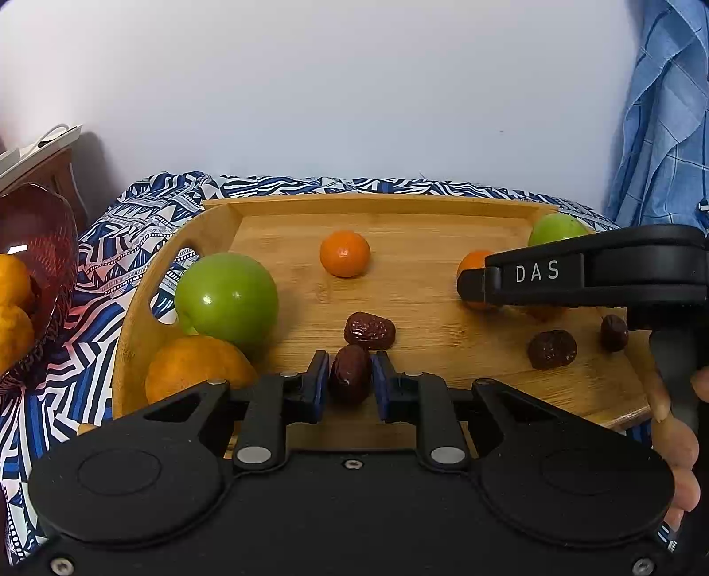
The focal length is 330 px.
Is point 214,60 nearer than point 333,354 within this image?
No

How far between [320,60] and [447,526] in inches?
18.65

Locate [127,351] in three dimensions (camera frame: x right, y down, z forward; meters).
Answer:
(-0.121, 0.038, 0.145)

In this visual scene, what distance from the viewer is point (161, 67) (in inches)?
13.84

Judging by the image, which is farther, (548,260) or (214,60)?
(214,60)

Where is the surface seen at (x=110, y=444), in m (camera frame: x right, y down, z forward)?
(-0.054, 0.037, 0.052)

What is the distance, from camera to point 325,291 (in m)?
0.22

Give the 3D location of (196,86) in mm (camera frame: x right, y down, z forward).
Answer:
(-225, -281, 380)

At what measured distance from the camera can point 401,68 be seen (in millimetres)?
378

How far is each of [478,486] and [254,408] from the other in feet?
0.19

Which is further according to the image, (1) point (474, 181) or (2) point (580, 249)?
(1) point (474, 181)

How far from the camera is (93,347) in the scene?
0.618 feet

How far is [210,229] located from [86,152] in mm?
437

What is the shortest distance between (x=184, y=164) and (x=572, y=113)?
63.3cm

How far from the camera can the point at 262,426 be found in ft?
0.23

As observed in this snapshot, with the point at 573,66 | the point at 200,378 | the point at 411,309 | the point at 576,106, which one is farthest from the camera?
the point at 576,106

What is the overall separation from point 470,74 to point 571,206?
251 mm

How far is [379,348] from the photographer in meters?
0.18

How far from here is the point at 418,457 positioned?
60 millimetres

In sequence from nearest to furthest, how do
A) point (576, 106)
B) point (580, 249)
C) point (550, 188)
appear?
point (580, 249) < point (576, 106) < point (550, 188)

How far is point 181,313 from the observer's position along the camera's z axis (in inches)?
5.83

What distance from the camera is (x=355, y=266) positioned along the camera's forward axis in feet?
0.73

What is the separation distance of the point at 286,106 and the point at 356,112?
99 millimetres
